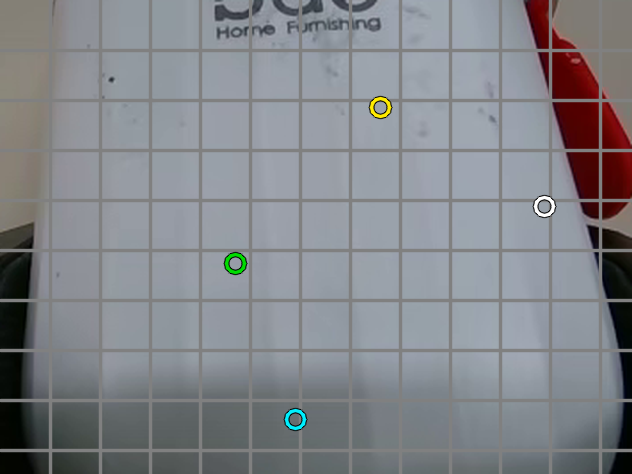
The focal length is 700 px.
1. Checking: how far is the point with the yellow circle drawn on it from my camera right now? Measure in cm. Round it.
about 7 cm
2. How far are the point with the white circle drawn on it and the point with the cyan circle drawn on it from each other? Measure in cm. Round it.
about 3 cm
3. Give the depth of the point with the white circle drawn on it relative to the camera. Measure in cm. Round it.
about 7 cm
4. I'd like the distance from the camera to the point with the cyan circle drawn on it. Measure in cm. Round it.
about 6 cm
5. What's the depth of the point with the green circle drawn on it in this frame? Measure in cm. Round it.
about 6 cm
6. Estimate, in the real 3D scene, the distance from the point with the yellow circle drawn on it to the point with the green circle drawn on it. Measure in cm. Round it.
about 2 cm
